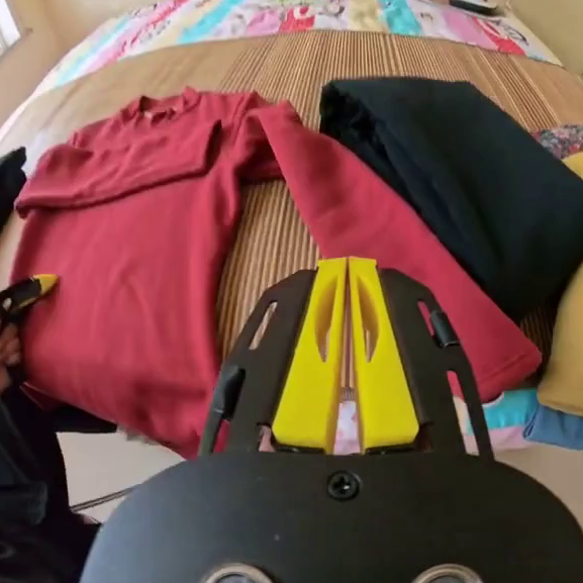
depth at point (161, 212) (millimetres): 452
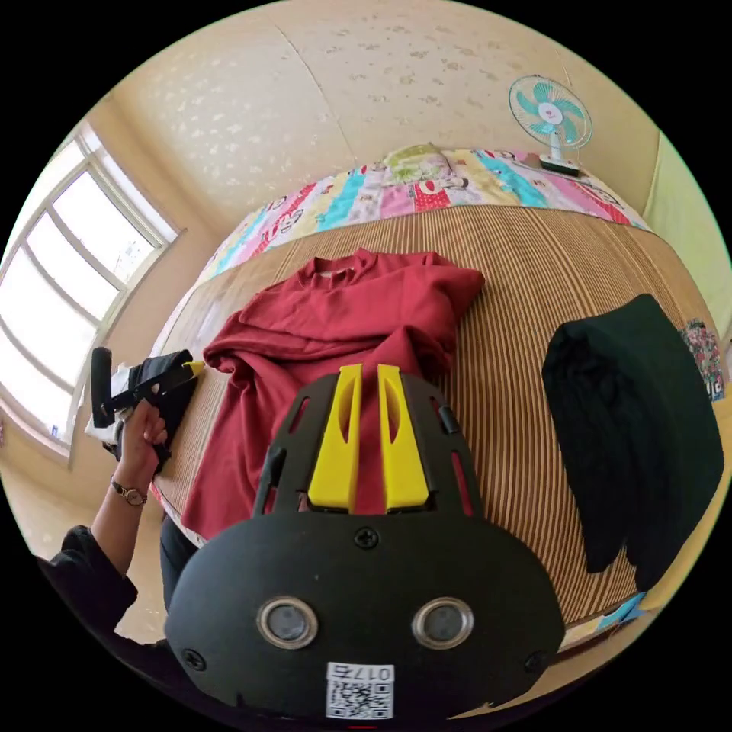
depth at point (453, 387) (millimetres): 312
